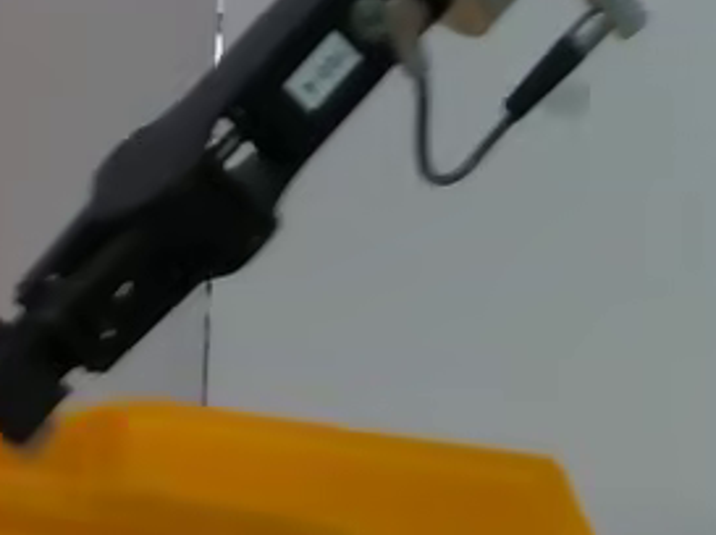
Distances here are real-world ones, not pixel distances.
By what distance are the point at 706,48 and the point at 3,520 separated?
1.591 feet

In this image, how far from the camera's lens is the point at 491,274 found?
2.862 ft

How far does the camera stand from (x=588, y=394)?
85.7 cm

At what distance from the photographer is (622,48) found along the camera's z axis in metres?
0.842

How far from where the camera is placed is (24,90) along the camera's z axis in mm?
760

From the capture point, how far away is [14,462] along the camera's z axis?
56.2 centimetres

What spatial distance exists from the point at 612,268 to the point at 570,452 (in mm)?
103

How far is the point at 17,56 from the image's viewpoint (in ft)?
2.467

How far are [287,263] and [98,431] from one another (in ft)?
1.038

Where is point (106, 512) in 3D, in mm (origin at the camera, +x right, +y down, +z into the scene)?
(-72, 71, 466)

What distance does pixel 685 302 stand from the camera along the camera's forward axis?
83.7 centimetres

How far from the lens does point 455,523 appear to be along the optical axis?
555mm

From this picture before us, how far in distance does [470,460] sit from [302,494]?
68 mm

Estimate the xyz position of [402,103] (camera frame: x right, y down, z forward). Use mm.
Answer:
(25, -91, 886)

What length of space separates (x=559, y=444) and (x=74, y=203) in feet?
0.940

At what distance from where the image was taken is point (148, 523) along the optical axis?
1.504 feet

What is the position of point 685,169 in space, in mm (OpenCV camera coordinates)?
(173, -52, 834)
